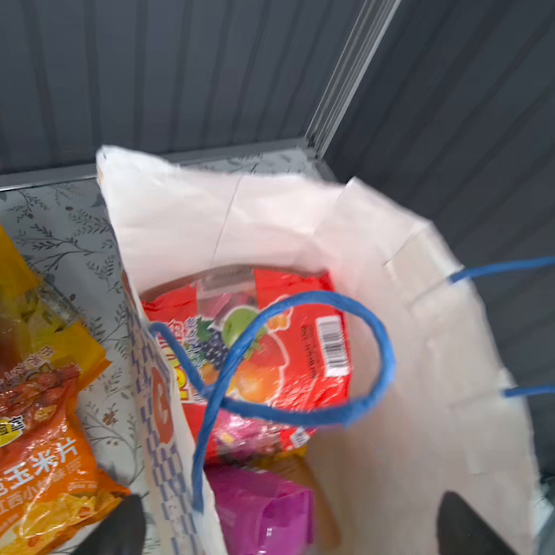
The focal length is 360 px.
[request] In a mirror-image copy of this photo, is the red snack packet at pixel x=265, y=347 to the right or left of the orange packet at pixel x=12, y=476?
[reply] left
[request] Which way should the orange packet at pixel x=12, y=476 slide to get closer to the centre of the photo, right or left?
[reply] right
